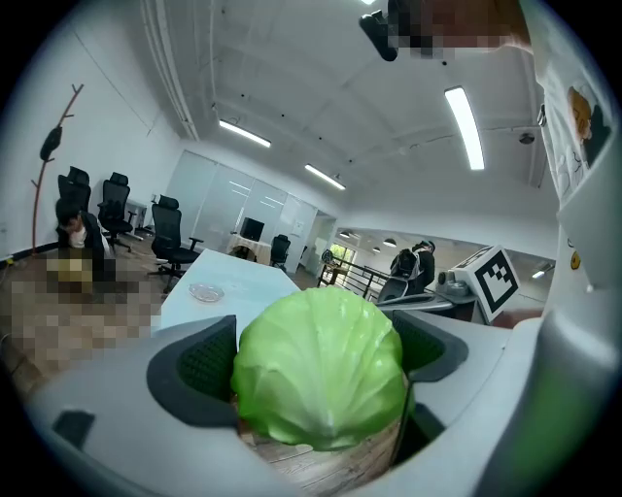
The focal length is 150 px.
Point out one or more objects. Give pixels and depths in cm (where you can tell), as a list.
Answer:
- cabbage (320, 367)
- dish (206, 290): 57.9 cm

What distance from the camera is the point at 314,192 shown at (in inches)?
190.22

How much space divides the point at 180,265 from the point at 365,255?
18.434 ft

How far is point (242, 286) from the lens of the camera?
80.9 centimetres

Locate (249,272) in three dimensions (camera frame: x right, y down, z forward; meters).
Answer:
(-0.510, 0.208, 1.115)

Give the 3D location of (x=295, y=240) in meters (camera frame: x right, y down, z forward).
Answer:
(-0.562, -0.208, 4.829)

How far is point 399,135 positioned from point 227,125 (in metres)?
3.48

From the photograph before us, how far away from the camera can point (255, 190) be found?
3933 millimetres

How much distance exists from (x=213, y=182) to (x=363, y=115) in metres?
3.90

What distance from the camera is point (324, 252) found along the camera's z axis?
14.532 ft

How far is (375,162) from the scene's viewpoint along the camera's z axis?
134.02 inches

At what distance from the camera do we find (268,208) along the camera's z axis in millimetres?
4228

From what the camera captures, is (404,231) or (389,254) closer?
(404,231)

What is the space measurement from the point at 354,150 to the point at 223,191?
363.2 cm

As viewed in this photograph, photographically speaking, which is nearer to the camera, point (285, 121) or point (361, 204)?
point (285, 121)

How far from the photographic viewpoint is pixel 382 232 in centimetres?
403.6

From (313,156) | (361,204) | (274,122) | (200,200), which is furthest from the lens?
(361,204)

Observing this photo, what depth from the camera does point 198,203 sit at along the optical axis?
321.4 cm
